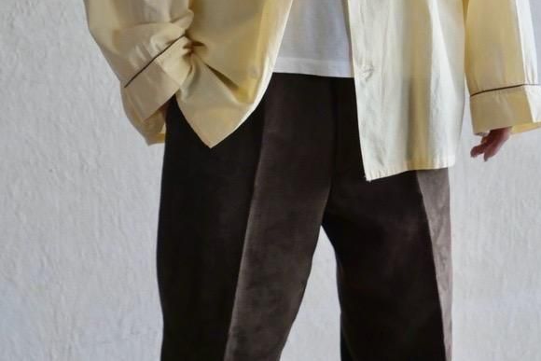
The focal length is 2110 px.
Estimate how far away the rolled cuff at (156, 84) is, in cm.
267.0
